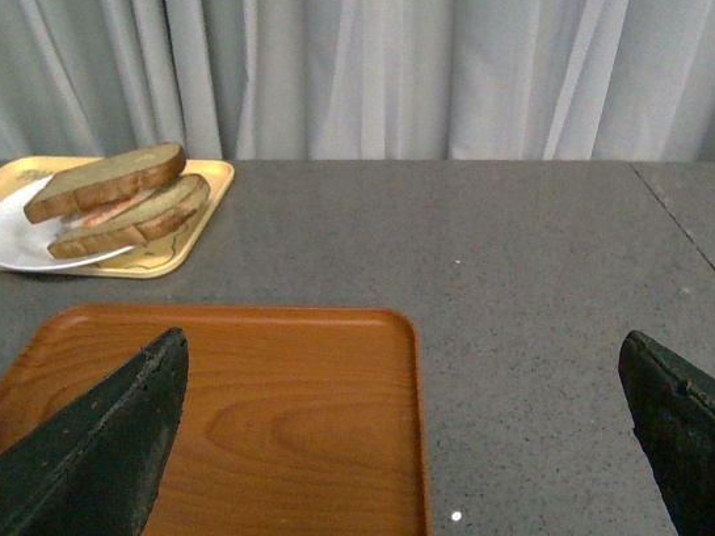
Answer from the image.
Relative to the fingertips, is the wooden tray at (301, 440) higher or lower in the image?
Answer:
lower
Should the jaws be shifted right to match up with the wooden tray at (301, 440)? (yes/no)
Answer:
no
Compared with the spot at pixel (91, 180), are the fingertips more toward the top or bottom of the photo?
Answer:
bottom
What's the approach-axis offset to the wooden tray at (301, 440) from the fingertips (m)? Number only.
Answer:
0.153
